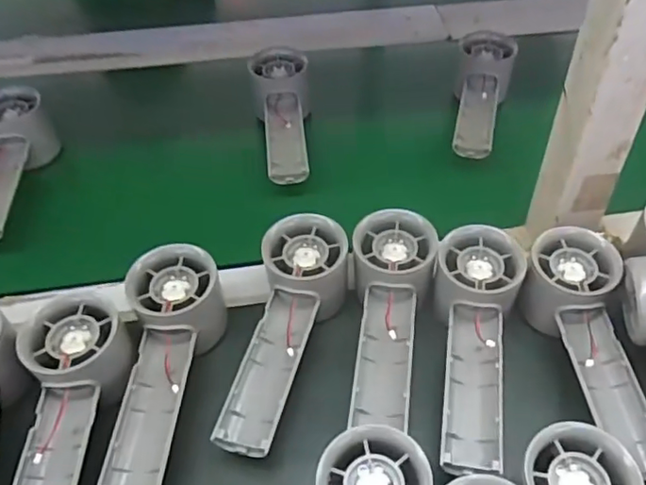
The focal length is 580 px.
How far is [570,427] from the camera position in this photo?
0.982 ft

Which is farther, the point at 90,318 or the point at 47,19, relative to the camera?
the point at 47,19

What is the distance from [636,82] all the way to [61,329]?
1.242 ft

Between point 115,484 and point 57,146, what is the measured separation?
13.45 inches

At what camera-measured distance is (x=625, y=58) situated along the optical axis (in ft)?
1.055

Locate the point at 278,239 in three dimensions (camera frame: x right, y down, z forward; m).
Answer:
(-0.030, -0.002, 0.405)

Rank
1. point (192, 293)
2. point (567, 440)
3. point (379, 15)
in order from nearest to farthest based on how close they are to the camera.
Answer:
point (567, 440)
point (192, 293)
point (379, 15)

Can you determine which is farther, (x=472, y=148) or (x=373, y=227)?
(x=472, y=148)

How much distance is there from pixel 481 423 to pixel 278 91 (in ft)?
1.169

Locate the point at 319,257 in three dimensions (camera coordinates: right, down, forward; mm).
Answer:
(-2, 10, 398)

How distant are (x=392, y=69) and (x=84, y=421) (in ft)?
2.766

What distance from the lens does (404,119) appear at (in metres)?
1.059

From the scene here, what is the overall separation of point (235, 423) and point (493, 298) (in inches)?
7.09

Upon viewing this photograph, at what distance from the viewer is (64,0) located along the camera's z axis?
1259mm

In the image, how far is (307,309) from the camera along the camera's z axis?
15.13 inches

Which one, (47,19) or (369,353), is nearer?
(369,353)

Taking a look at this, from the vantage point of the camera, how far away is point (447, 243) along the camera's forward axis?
390mm

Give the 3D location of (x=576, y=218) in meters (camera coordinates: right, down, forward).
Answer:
(0.182, -0.017, 0.409)

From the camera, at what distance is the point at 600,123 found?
1.159ft

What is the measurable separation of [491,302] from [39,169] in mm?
411

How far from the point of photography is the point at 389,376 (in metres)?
0.364

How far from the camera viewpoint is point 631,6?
11.83 inches

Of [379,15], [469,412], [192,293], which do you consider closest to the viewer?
[469,412]
